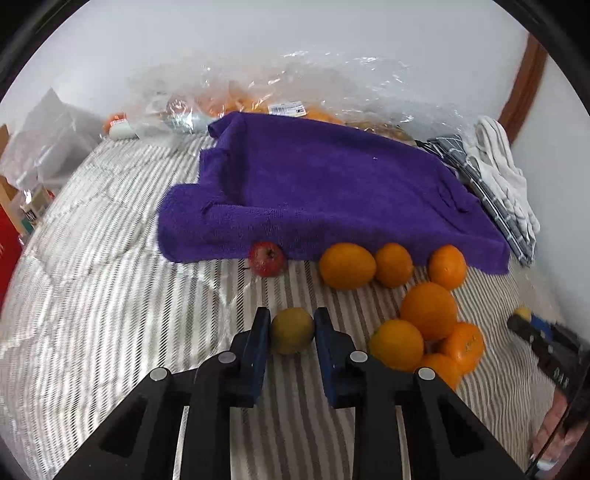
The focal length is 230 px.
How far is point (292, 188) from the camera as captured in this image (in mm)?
214

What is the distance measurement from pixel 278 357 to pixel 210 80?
37.7cm

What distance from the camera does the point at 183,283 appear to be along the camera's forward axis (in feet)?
0.457

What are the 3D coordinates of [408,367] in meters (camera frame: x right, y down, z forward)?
(0.067, 0.064, 0.107)

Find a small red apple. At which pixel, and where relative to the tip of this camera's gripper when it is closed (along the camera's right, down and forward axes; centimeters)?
[266, 258], offset (-1.6, -3.3, 1.0)

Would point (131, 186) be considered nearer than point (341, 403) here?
No

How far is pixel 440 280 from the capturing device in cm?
16.2

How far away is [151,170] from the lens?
20.9cm

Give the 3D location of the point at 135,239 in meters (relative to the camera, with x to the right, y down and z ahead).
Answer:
(-0.127, -0.013, 0.152)

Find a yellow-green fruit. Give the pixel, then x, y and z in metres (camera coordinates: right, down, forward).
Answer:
[291, 332], at (0.000, 0.038, 0.110)

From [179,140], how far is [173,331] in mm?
259

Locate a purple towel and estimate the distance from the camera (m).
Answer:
(332, 184), 0.232 m

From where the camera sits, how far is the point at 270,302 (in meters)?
0.143

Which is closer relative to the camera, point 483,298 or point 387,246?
point 387,246

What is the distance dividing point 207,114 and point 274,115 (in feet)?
0.303

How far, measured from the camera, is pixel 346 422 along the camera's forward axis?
10.1 centimetres

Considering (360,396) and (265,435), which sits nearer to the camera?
(360,396)

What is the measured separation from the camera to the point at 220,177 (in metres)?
0.156

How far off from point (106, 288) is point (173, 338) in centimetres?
6.7

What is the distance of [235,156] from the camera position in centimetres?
19.5

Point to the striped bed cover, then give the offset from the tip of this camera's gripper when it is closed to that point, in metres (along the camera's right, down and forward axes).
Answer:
(110, 314), offset (-0.120, 0.004, -0.019)
